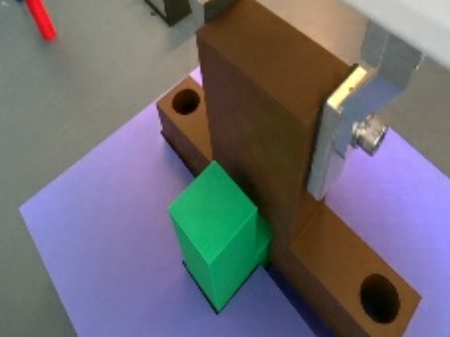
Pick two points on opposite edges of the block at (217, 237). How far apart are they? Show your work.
Actual size ~ 5.5 cm
Edges: (180, 195), (248, 272)
Size in pixels = sqrt((248 - 180)**2 + (272 - 195)**2) = 103 px
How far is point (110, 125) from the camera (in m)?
0.305
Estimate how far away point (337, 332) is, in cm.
17.3
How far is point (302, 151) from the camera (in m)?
0.120
